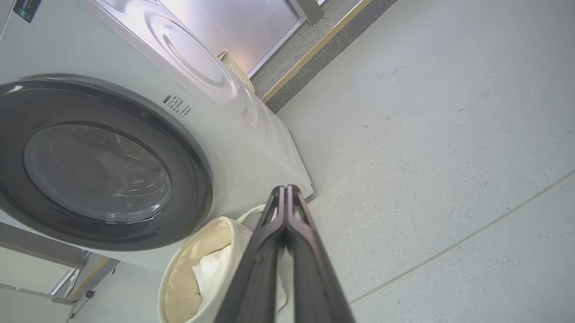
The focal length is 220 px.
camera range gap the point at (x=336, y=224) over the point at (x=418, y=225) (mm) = 137
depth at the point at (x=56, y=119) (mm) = 395
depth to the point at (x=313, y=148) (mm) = 857
